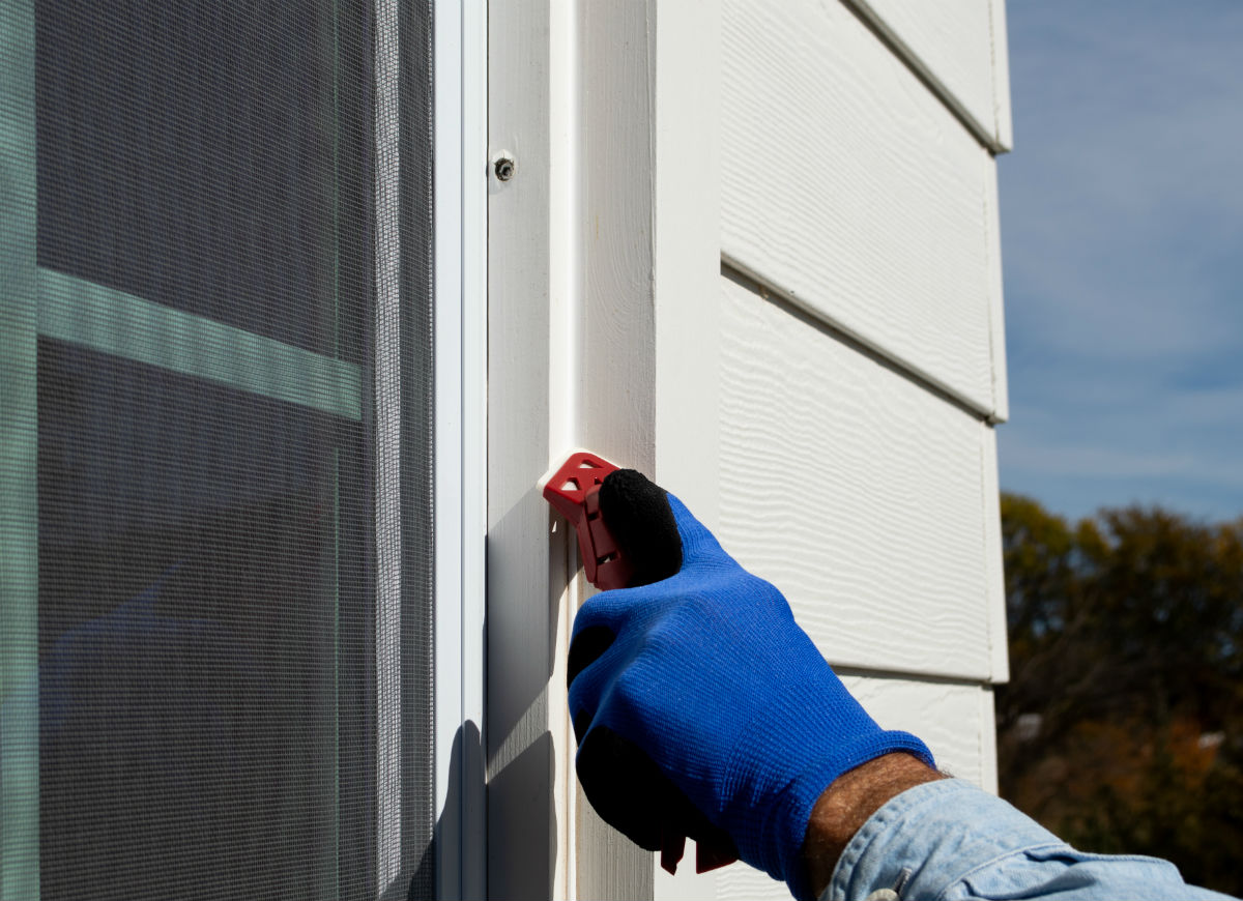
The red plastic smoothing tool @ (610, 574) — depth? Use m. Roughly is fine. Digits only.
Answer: 0.60
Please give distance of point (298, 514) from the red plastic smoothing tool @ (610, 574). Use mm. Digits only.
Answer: 120
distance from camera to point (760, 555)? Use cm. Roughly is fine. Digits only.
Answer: 70
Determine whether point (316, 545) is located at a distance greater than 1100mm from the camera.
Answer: no
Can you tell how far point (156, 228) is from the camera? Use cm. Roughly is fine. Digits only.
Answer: 50
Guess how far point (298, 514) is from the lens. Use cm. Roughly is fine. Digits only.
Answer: 53
